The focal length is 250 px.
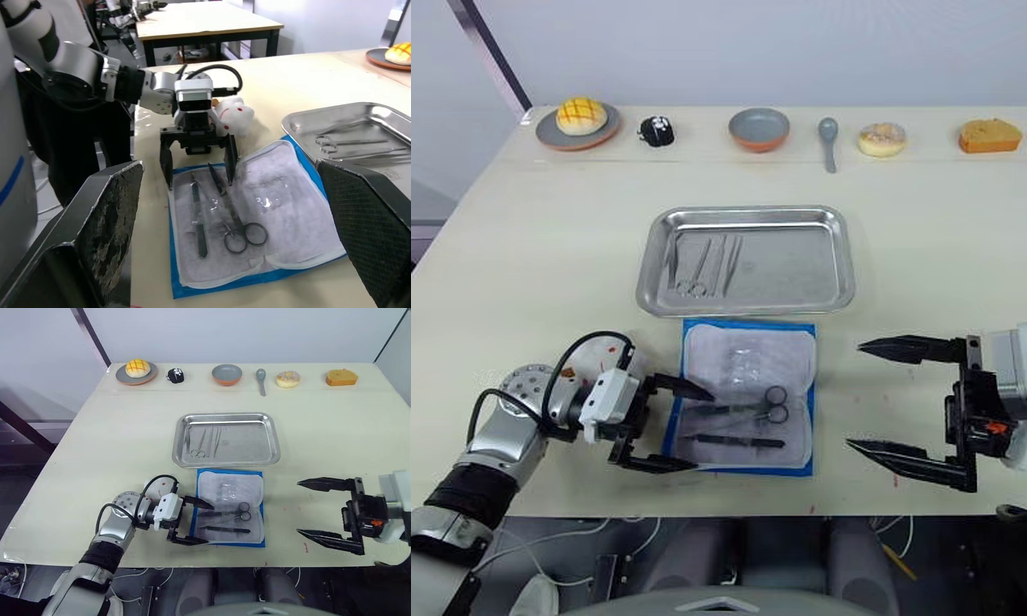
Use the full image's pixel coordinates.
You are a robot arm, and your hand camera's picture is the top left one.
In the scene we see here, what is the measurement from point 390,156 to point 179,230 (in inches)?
12.26

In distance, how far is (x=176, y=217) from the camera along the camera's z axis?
27.7 cm

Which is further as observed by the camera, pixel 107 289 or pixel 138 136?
pixel 138 136

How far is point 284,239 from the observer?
24.4 centimetres

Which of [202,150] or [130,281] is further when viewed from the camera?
[202,150]

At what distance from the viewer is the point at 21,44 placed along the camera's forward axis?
300 millimetres

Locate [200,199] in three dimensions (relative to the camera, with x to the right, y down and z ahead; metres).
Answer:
(-0.006, 0.056, 0.297)

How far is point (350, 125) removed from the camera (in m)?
0.417

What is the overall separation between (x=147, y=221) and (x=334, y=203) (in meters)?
0.233

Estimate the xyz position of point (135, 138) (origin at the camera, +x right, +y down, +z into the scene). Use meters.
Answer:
(-0.115, -0.021, 0.416)

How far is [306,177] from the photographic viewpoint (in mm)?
299

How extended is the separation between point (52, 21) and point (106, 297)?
37.6 cm

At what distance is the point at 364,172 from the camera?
75 mm

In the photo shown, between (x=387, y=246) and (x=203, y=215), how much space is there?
0.740ft

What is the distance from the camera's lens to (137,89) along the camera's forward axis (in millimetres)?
393

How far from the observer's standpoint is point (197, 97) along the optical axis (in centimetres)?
30.7

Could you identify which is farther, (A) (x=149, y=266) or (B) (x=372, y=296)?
(A) (x=149, y=266)
